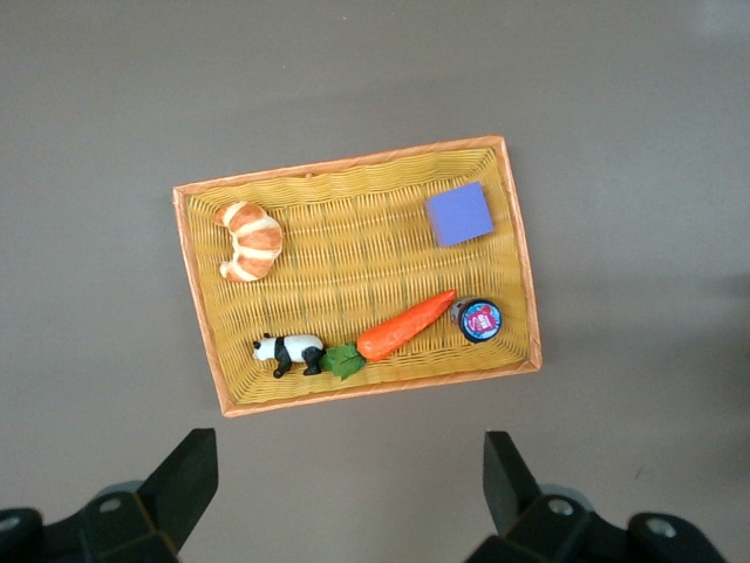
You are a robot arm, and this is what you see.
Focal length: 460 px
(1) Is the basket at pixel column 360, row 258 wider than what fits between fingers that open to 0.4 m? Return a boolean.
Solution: False
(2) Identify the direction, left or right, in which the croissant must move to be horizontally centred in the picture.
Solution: Right
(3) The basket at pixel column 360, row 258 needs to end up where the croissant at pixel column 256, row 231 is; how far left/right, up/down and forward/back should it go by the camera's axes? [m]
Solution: 0.123 m left, 0.029 m up, 0.049 m back
